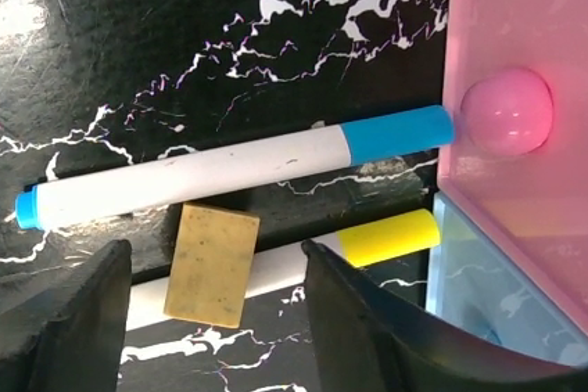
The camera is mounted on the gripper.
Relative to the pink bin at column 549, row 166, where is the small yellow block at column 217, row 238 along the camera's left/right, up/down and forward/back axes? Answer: Left by 7.0 cm / down by 1.9 cm / forward by 3.8 cm
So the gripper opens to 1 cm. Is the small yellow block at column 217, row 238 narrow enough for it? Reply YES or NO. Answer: NO
